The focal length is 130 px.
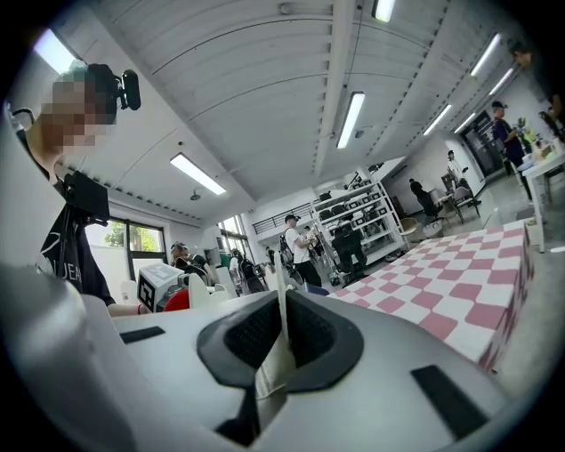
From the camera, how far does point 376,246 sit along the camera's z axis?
3.59 meters

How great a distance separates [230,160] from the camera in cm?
224.0

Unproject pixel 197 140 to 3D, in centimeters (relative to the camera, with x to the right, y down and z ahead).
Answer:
(-111.0, -110.8, 139.4)

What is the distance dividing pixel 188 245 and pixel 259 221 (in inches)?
103.74

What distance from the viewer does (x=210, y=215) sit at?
156.81 inches

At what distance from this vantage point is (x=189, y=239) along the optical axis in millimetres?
3295

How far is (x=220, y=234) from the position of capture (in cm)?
502.7

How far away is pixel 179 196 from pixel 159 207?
0.61 meters

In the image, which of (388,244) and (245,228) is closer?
(388,244)

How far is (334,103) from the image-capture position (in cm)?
148.0

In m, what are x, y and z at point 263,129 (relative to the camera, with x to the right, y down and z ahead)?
(-0.301, -1.533, 1.852)

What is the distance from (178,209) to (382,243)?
588.9 centimetres

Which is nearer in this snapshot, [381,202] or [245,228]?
[381,202]

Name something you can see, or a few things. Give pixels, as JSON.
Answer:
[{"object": "backpack", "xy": [280, 340]}]

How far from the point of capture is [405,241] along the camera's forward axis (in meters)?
2.80

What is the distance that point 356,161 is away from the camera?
12.067ft

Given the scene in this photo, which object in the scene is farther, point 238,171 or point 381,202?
point 381,202

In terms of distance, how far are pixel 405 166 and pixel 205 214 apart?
7672mm
